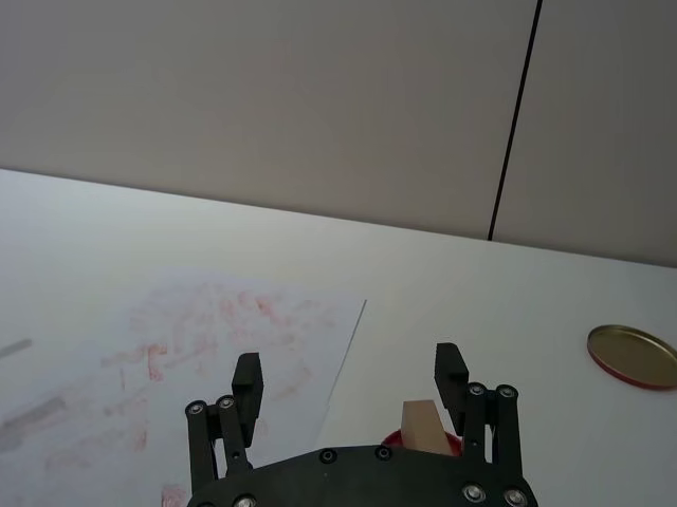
Question: What's the depth to the spot at column 527, row 390?
1) 65 centimeters 2) 30 centimeters
Answer: 2

Question: How much distance separates the camera from the spot at column 16, row 300?
1) 38 centimeters 2) 23 centimeters
Answer: 1

Question: Has the spot at column 26, row 69 got more than 22 centimeters of space between it and the camera?
1) Yes 2) No
Answer: 1

Question: What is the depth value of the spot at column 162, row 289?
1) 39 centimeters 2) 83 centimeters
Answer: 1

Question: Checking: how far is the spot at column 405, row 45 from my camera right now?
1) 40 centimeters 2) 83 centimeters
Answer: 1

